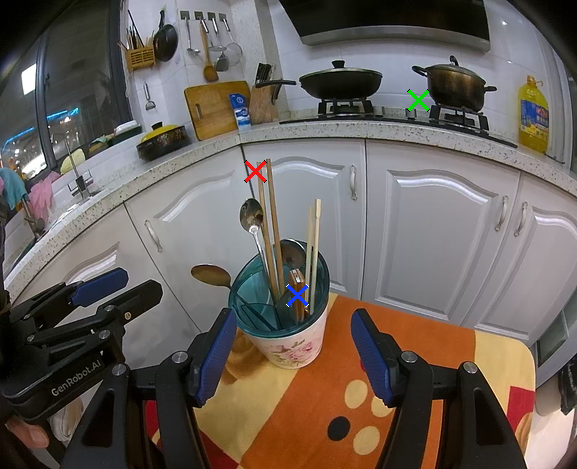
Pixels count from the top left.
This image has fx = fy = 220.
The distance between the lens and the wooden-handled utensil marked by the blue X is 0.160 meters.
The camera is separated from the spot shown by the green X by 0.711 meters.
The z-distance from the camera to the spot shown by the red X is 0.777 meters.
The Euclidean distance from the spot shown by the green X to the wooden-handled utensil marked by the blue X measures 1.101 meters.
